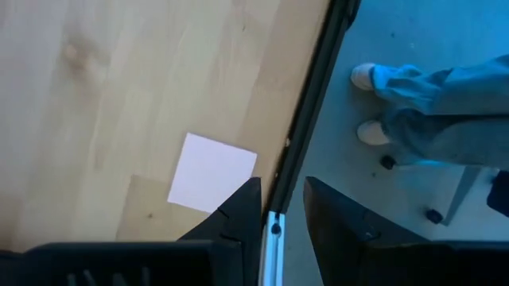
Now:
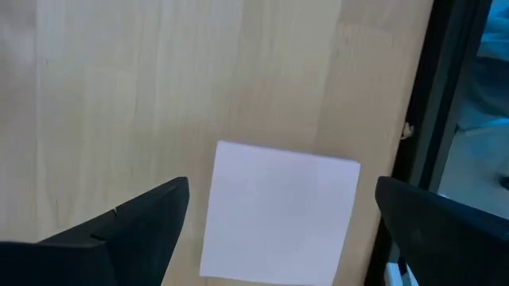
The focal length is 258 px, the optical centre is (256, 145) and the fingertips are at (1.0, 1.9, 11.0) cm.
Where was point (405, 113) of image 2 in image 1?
[287, 133]
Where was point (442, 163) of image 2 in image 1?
[301, 160]
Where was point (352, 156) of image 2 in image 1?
[255, 150]
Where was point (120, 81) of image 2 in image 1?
[144, 96]
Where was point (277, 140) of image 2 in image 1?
[217, 136]
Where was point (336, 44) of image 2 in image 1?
[253, 94]
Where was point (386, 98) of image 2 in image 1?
[276, 124]
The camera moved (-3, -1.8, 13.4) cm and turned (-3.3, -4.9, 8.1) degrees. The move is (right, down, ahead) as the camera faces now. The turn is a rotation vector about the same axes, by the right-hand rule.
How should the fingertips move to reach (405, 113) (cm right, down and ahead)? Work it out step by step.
In image 1: (287, 133)
Lens distortion: small
Corrected for the turn = (287, 133) rotated by (3.3, 4.9, -8.1) degrees = (307, 112)
Disparity in x = 307 − 405 = -98 px
Pixels from centre = 307 − 256 = 51 px
Depth = (focal length × move right − pixels from centre × move ahead) ÷ disparity = (258 × (-3) − 51 × 13.4) ÷ (-98) = (-774 − 683.4) ÷ (-98) = -1457.4 ÷ (-98) = 14.9 cm
Right of the camera = (x − centre x) × depth ÷ focal length = (405 − 256) × 14.9 ÷ 258 = 8.6 cm
Down from the camera = (y − centre y) × depth ÷ focal length = (113 − 145) × 14.9 ÷ 258 = -1.8 cm
Offset = (right, down, depth) − fingertips = (8.6, -1.8, 14.9) − (1.0, 1.9, 11.0) = (7.6, -3.7, 3.9) cm
Is that point where the fingertips would close? no
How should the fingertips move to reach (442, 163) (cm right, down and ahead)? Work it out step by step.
In image 1: (301, 160)
Lens distortion: small
Corrected for the turn = (301, 160) rotated by (3.3, 4.9, -8.1) degrees = (325, 137)
Disparity in x = 325 − 442 = -117 px
Pixels from centre = 325 − 256 = 69 px
Depth = (focal length × move right − pixels from centre × move ahead) ÷ disparity = (258 × (-3) − 69 × 13.4) ÷ (-117) = (-774 − 924.6) ÷ (-117) = -1698.6 ÷ (-117) = 14.5 cm
Right of the camera = (x − centre x) × depth ÷ focal length = (442 − 256) × 14.5 ÷ 258 = 10.5 cm
Down from the camera = (y − centre y) × depth ÷ focal length = (163 − 145) × 14.5 ÷ 258 = 1.0 cm
Offset = (right, down, depth) − fingertips = (10.5, 1.0, 14.5) − (1.0, 1.9, 11.0) = (9.5, -0.9, 3.5) cm
Is that point where the fingertips would close? no
